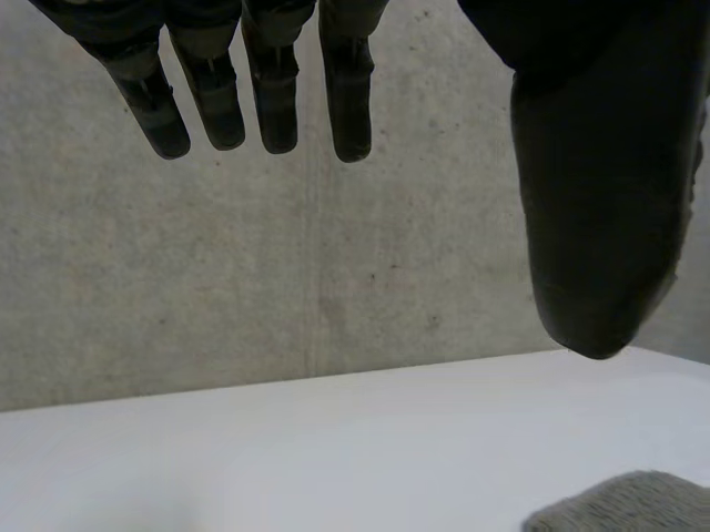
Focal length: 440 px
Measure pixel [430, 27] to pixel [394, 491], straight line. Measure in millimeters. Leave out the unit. 674
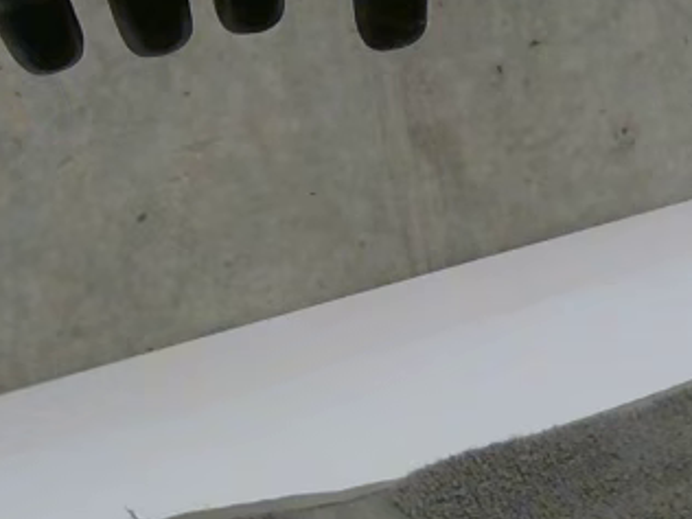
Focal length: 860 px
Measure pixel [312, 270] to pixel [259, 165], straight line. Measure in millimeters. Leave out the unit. 93
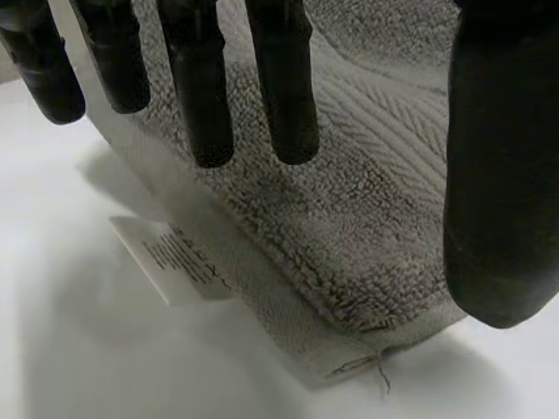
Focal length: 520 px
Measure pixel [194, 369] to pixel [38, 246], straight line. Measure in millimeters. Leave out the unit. 104
